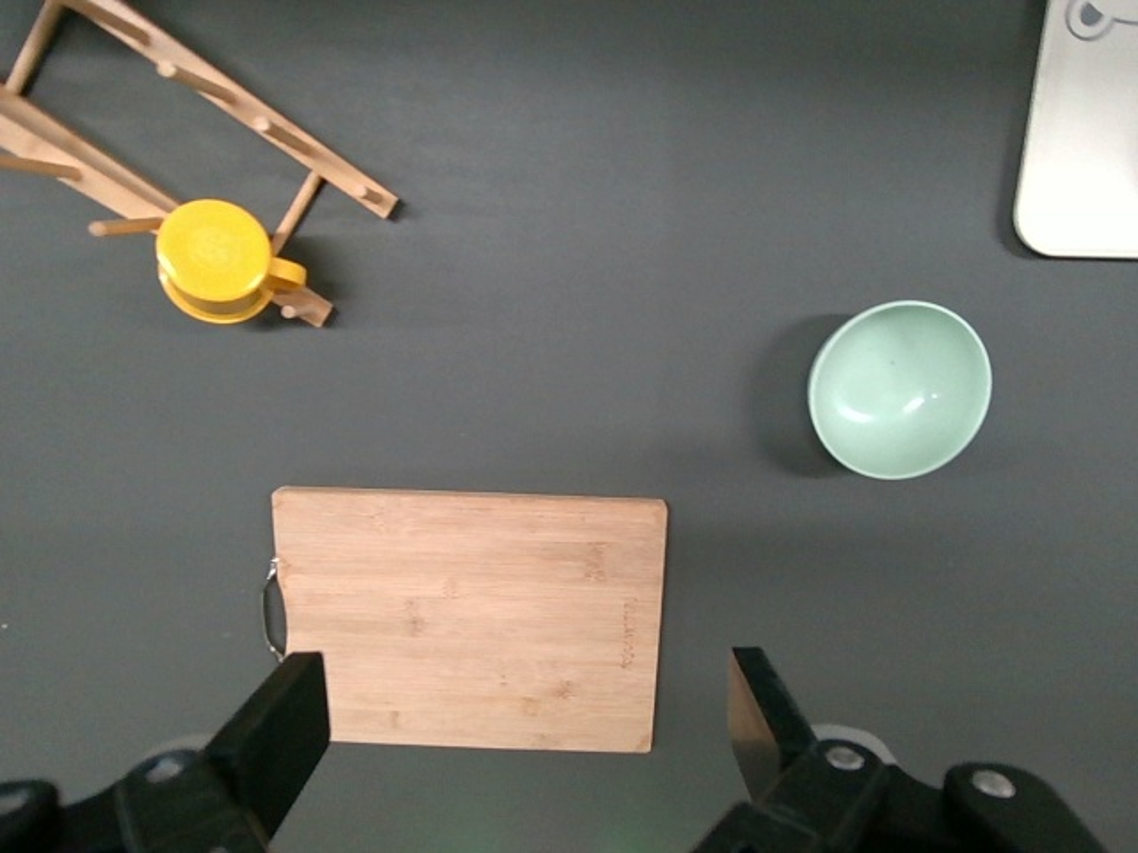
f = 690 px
Would the board at <475, 621> make it through a 6in-wide passage?
No.
Can you tell how far the board at <475, 621> is from the camera? (Unit: inches) Leave out the unit.
23.6
